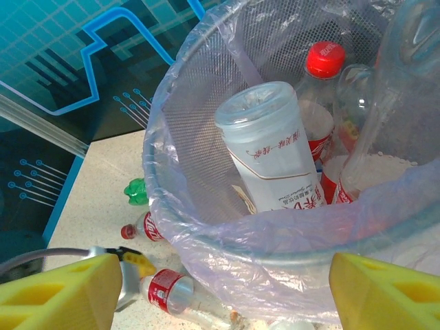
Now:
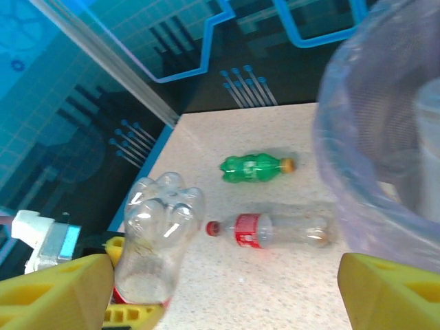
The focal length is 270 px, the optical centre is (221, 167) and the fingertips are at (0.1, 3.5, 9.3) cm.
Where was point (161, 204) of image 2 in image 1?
out of view
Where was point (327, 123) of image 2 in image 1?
[150, 148]
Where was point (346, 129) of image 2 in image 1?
[167, 151]
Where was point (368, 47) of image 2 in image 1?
[189, 72]
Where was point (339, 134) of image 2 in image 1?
[160, 156]
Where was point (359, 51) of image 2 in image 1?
[180, 78]
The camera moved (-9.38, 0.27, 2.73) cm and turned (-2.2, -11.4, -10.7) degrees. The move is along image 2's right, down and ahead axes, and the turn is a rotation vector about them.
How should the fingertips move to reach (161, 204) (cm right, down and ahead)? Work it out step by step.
Same point in image 1: out of view, so can't triangulate
Depth: about 20.1 cm
Right of the camera = (x - centre x) * depth / focal length = (161 - 221) * 20.1 / 270 = -4.5 cm
Down from the camera = (y - centre y) * depth / focal length = (204 - 167) * 20.1 / 270 = 2.8 cm
From the fingertips = (right, down, depth) - fingertips = (-4.5, 2.8, 20.1) - (0.1, 3.5, 9.3) = (-4.6, -0.7, 10.8) cm
Between the fingers? no
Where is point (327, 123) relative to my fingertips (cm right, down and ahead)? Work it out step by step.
Same point in image 1: (150, 148)
Lens distortion: small
With the camera's turn undone = (150, 148) rotated by (2.2, 11.4, 10.7) degrees = (210, 131)
Shift in x = 210 - 327 = -117 px
Pixels from centre = 210 - 221 = -11 px
Depth = (focal length * move right - pixels from centre * move ahead) / shift = (270 * (-9.38) - (-11) * 2.73) / (-117) = (-2532.6 - (-30.03)) / (-117) = -2502.57 / (-117) = 21.4 cm
Right of the camera = (x - centre x) * depth / focal length = (327 - 221) * 21.4 / 270 = 8.4 cm
Down from the camera = (y - centre y) * depth / focal length = (123 - 167) * 21.4 / 270 = -3.5 cm
From the fingertips = (right, down, depth) - fingertips = (8.4, -3.5, 21.4) - (0.1, 3.5, 9.3) = (8.3, -7.0, 12.1) cm
Between the fingers? no
